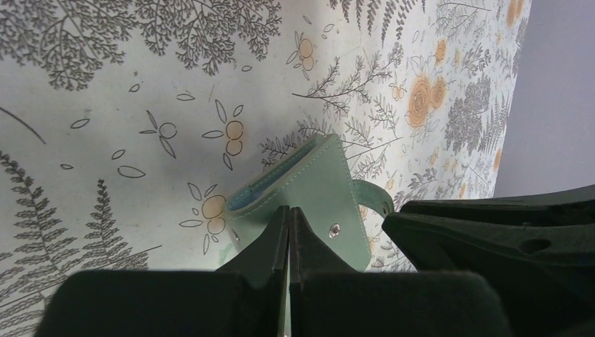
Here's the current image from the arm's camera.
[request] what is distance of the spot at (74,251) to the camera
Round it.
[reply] 11 cm
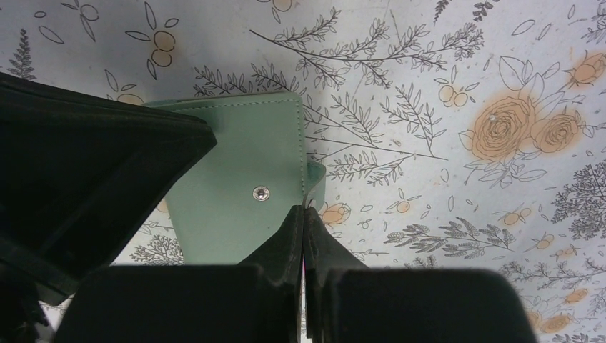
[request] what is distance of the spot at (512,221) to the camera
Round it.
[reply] 23 cm
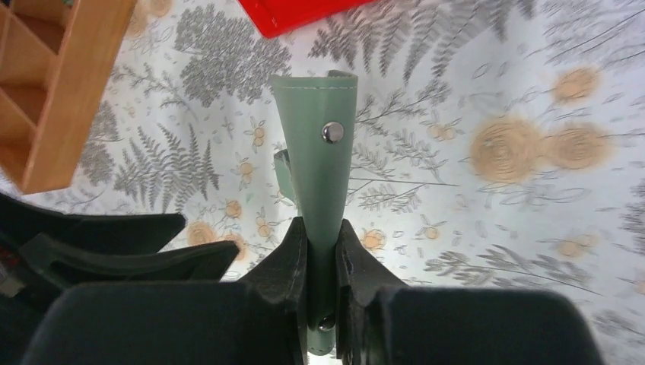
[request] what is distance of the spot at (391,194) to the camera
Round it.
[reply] 26 cm
